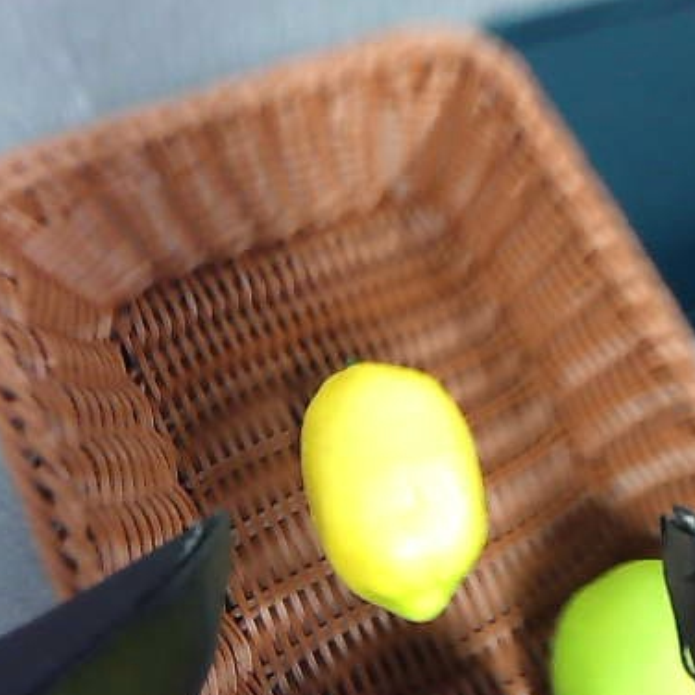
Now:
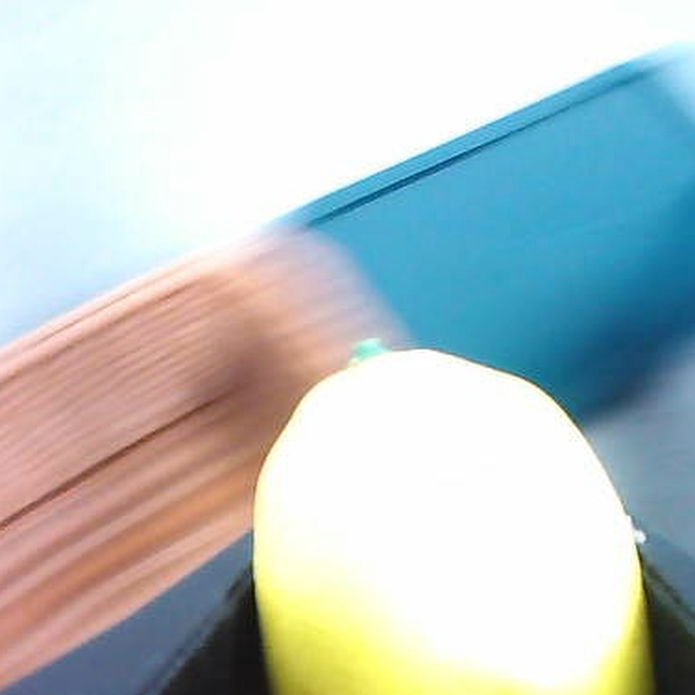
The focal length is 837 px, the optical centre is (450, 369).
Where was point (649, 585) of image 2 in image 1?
moved
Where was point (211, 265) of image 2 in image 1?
[410, 54]
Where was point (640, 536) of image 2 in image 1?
moved
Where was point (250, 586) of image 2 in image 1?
moved
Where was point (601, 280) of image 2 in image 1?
out of view
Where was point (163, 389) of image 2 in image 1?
[331, 187]
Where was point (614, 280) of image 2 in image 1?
out of view
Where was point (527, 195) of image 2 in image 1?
out of view
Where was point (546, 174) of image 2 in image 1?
out of view
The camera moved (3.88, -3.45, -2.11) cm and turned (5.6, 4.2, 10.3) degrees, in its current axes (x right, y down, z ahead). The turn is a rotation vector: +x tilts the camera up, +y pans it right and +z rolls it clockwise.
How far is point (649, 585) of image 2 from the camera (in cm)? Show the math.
Same point in image 1: it moved, so can't triangulate
Depth ≈ 11.7 cm
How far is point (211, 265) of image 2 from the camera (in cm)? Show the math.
Same point in image 1: (410, 54)
Lens distortion: small
Corrected for the turn = (410, 54) rotated by (-5.6, -4.2, -10.3) degrees = (303, 159)
Shift in y = 159 - 265 = -106 px
Pixels from centre = 159 - 369 = -210 px
Depth = (focal length * move down - pixels from centre * move ahead) / shift = (837 * (-3.45) - (-210) * (-2.11)) / (-106) = (-2887.65 - 443.1) / (-106) = -3330.75 / (-106) = 31.4 cm
